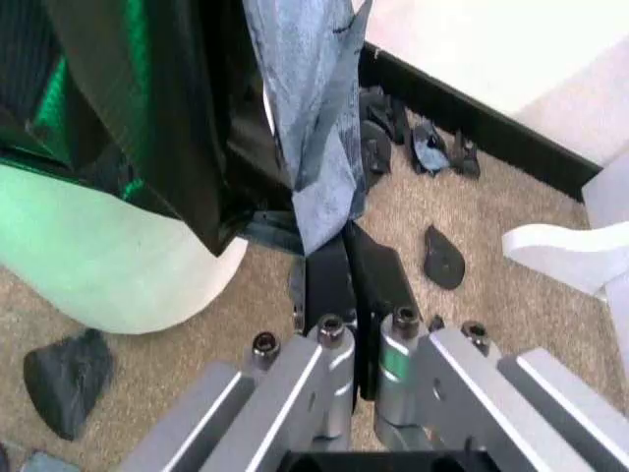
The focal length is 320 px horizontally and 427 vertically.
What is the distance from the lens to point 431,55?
1.409ft

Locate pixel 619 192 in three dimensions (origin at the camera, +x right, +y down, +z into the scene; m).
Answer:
(0.428, -0.047, 0.435)

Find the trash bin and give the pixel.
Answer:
(109, 265)

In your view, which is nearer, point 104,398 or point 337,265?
point 337,265

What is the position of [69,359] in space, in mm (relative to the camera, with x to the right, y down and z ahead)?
(-196, 74, 258)

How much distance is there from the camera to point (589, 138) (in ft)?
1.457

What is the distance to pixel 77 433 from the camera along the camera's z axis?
9.50 inches

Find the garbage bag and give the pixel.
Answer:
(168,108)

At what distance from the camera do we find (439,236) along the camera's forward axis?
0.407 meters

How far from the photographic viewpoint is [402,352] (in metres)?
0.085

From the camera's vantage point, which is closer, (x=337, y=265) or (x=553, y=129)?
(x=337, y=265)

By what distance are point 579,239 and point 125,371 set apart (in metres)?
0.519

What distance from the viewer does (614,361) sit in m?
0.403

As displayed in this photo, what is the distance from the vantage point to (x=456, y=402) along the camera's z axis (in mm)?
70

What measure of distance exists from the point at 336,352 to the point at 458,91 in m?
0.459

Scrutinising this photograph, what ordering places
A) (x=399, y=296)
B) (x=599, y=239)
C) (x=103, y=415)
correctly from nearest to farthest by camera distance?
(x=399, y=296) < (x=103, y=415) < (x=599, y=239)

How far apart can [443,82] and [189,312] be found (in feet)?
1.326

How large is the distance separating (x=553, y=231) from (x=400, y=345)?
431 millimetres

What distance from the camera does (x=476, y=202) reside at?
1.490 ft
